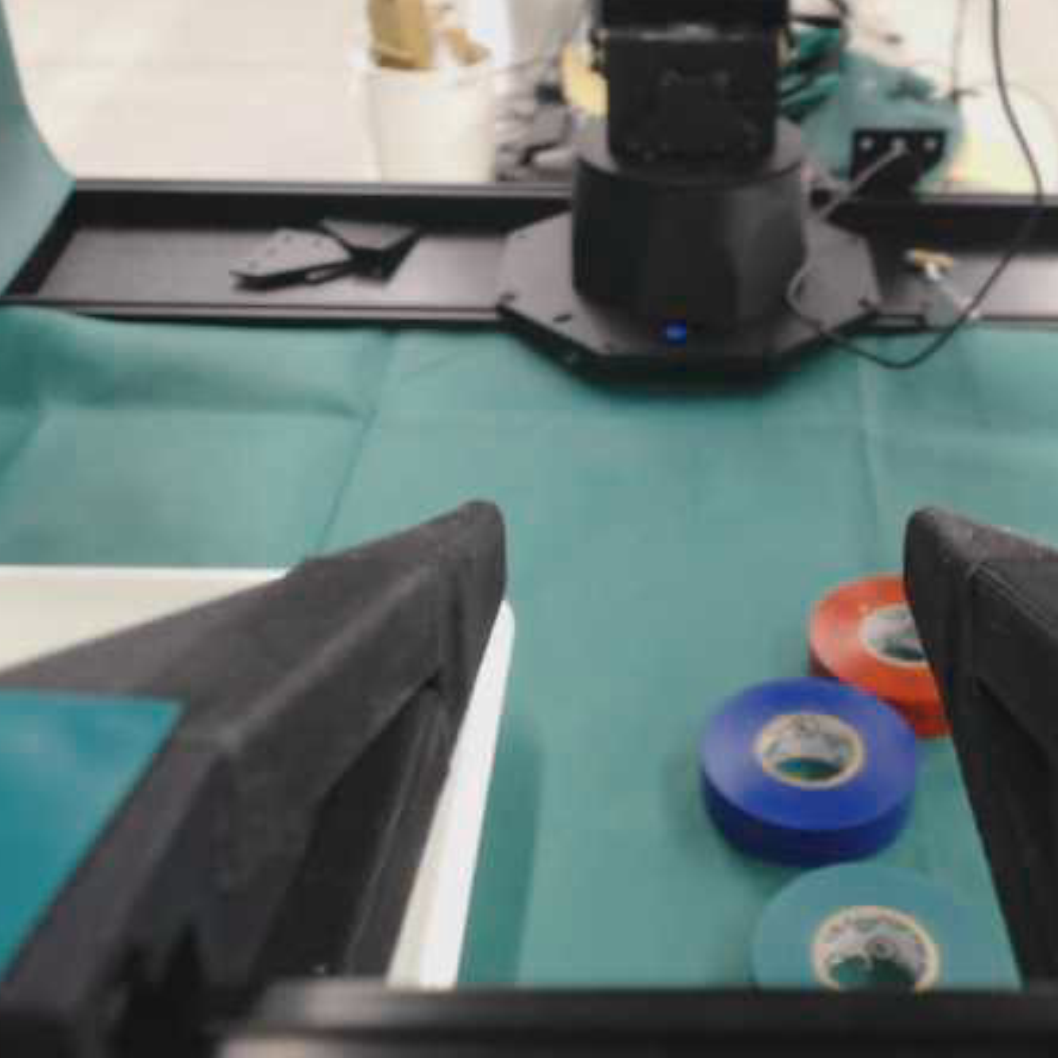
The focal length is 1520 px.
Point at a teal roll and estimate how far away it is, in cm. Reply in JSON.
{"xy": [854, 925], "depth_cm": 46.2}
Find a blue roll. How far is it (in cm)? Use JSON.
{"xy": [811, 761], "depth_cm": 53.3}
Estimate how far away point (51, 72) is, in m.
2.811
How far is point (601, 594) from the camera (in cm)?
62.1
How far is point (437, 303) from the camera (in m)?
0.843
